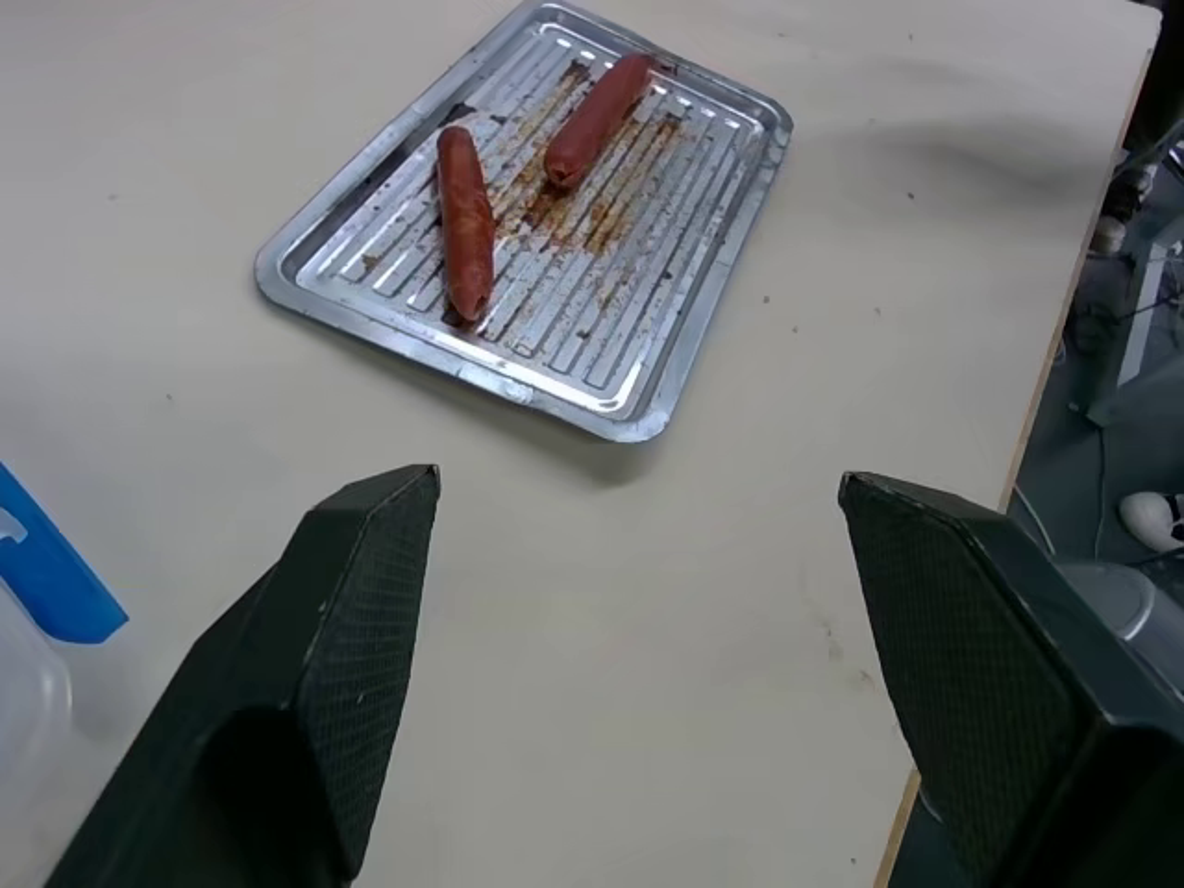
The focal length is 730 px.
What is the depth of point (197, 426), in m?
0.198
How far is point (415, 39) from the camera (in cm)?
31.1
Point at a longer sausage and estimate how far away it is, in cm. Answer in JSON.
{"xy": [467, 221], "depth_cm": 24.3}
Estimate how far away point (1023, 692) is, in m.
0.062
